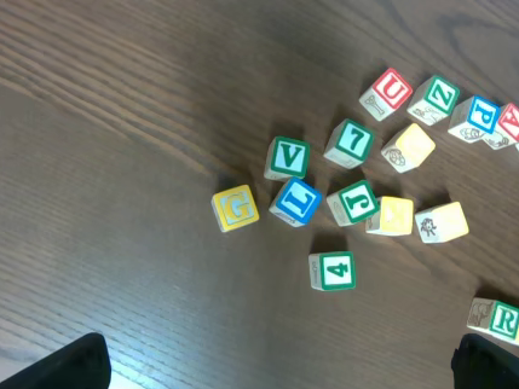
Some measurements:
Tell me whether the blue-lettered cube at (298, 198) needs to go down or up in the image to reach the block at (390, 91). Answer: up
Is the block at (390, 91) to the right or left of the gripper in the image? Answer: right
For the yellow cube at (234, 205), the stationary target, which direction must the block at (390, 91) be moved horizontally in the image? Answer: left
The block at (390, 91) doesn't move. Which way, right or left, does the blue-lettered cube at (298, 198) need to travel in the image to reach it? Answer: right
With the yellow cube at (234, 205) as the fixed target, is the block at (390, 91) moved down or up in the image? Answer: down
